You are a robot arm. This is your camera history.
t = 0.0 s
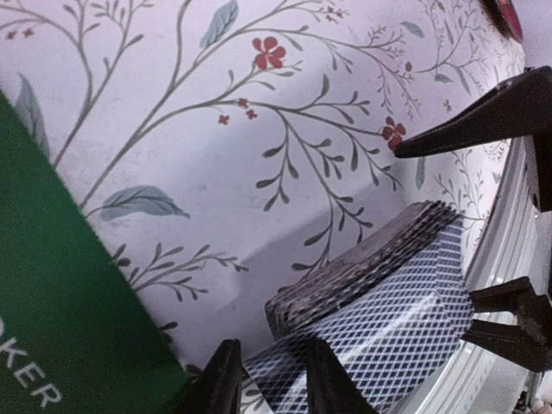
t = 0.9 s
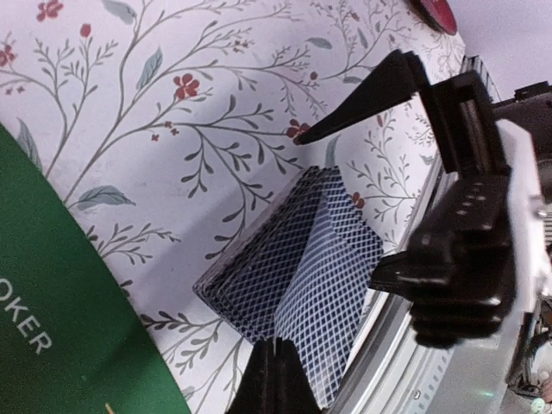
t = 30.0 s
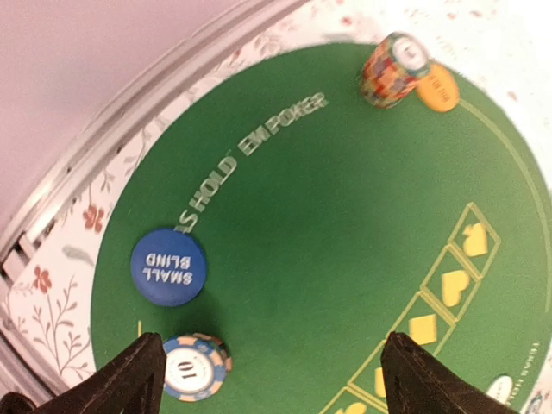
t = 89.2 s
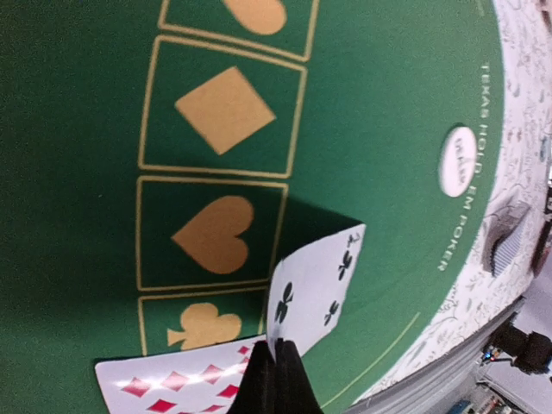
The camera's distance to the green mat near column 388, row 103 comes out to 125 mm.
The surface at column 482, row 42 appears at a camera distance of 155 mm.
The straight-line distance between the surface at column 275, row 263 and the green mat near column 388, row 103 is 90 mm.
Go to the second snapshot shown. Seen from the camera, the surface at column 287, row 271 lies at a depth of 127 mm.
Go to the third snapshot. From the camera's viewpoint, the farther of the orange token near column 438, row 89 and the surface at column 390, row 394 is the orange token near column 438, row 89.
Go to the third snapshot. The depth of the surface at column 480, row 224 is 215 mm.
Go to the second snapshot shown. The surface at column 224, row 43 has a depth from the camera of 158 mm.
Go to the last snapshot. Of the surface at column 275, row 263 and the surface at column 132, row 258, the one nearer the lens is the surface at column 132, row 258.
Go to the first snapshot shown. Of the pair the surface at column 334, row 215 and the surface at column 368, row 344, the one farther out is the surface at column 334, row 215.
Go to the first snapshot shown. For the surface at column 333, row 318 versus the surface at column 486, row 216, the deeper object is the surface at column 486, row 216.
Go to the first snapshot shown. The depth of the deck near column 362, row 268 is 96 mm.
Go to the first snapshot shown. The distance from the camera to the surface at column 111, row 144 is 78 mm.
